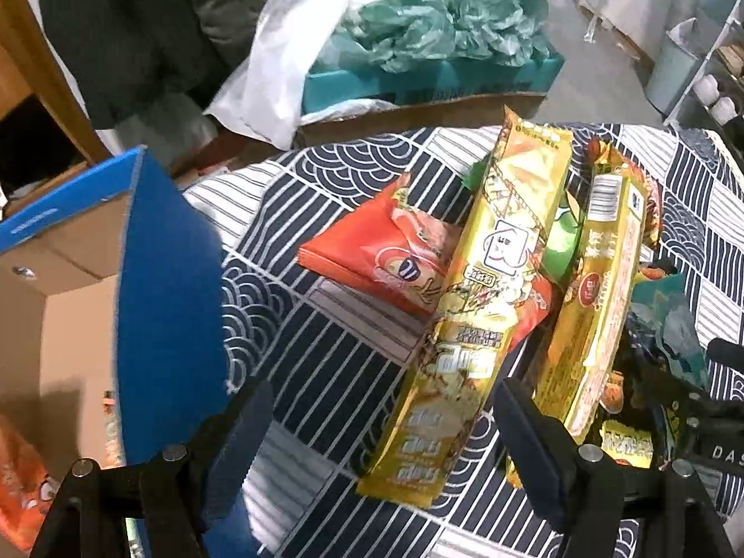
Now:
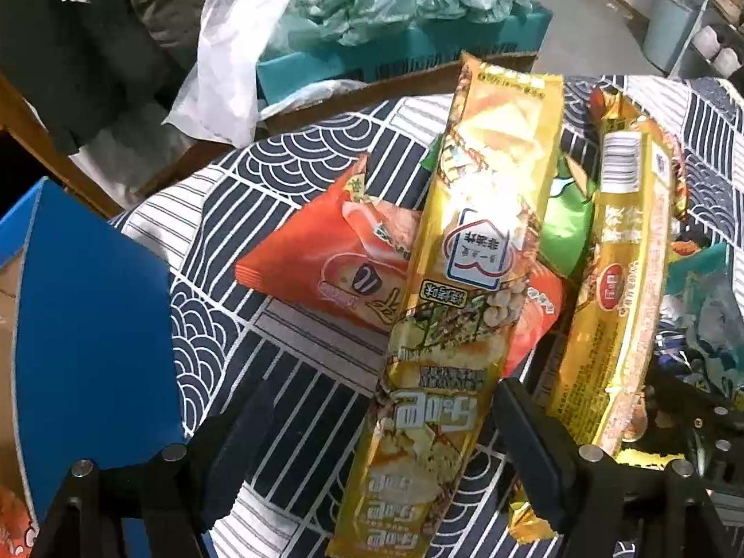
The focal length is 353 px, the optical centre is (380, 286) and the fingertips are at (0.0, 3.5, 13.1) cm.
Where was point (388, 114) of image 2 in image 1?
[425, 140]
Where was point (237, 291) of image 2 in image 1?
[294, 270]
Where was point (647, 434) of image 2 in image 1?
[624, 409]
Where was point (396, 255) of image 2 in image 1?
[432, 253]
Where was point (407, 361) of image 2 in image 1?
[450, 321]
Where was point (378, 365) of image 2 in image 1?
[409, 340]
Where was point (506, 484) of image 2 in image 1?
[502, 443]
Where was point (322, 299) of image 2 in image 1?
[376, 281]
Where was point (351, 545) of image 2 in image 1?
[383, 480]
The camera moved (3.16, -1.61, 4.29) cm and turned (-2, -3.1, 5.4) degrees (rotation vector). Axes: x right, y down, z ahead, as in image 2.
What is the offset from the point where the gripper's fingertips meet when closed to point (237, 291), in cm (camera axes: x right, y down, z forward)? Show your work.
Same point in image 1: (294, 270)
Lens distortion: too large to triangulate
Depth ≈ 17.3 cm
Right of the camera ≈ -7.5 cm
Down from the camera ≈ 0.3 cm
Offset = (right, down, depth) - fingertips = (-7.5, 0.3, 17.3) - (0.0, 3.5, 13.1) = (-7.5, -3.2, 4.2) cm
Between the fingers? no
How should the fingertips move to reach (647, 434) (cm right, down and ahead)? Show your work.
Same point in image 1: (624, 409)
Lens distortion: too large to triangulate
Depth ≈ 12.1 cm
Right of the camera ≈ 12.7 cm
Down from the camera ≈ 7.0 cm
Offset = (right, down, depth) - fingertips = (12.7, 7.0, 12.1) - (0.0, 3.5, 13.1) = (12.7, 3.5, -1.0) cm
Between the fingers? no
